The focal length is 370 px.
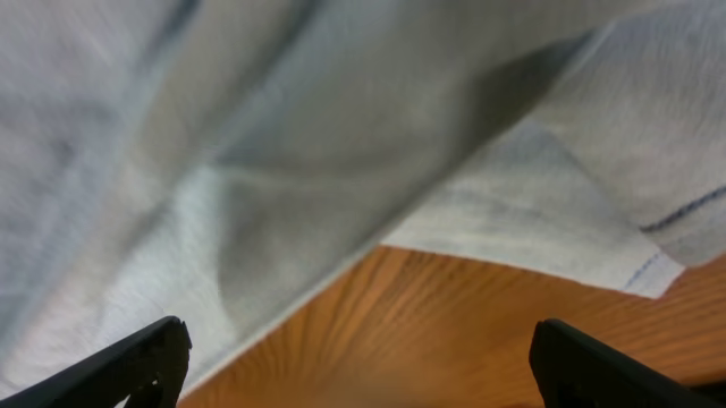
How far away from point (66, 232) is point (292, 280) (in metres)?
0.157

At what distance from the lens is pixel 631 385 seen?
0.202 ft

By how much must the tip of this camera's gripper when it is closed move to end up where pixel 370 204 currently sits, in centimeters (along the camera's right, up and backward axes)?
(0.5, 3.4, -5.9)

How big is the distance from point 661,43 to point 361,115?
8.3 centimetres

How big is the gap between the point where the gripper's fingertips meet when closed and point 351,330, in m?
0.148

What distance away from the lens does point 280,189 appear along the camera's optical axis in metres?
0.161

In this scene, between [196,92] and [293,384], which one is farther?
[293,384]

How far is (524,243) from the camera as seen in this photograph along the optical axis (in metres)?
0.148

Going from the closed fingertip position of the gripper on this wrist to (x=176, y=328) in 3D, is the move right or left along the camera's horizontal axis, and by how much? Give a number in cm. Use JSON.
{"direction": "left", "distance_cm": 4.5}

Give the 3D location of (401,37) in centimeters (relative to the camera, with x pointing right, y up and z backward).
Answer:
(1.2, 4.7, -10.6)

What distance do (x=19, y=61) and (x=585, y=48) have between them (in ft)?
0.662

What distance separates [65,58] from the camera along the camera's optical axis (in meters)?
0.139

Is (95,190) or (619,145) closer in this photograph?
(619,145)

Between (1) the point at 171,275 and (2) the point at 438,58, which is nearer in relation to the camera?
(2) the point at 438,58

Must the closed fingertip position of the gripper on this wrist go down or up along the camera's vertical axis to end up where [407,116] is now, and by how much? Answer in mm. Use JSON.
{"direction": "up", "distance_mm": 64}

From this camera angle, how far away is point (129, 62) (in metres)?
0.133

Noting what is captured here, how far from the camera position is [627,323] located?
0.165m

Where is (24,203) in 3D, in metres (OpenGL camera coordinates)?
(-0.206, -0.001, -0.224)

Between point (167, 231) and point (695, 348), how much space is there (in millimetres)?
269

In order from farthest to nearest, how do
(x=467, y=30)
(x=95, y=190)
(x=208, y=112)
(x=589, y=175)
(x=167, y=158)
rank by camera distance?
(x=95, y=190)
(x=167, y=158)
(x=208, y=112)
(x=589, y=175)
(x=467, y=30)

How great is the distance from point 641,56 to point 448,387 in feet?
0.773

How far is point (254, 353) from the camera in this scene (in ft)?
0.996

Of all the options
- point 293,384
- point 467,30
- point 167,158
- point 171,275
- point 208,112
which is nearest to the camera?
point 467,30

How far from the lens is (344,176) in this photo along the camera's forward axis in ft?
0.483

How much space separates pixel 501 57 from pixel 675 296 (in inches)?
4.98

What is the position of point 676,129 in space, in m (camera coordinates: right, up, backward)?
(0.091, 0.021, -0.104)

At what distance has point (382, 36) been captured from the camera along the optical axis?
107mm
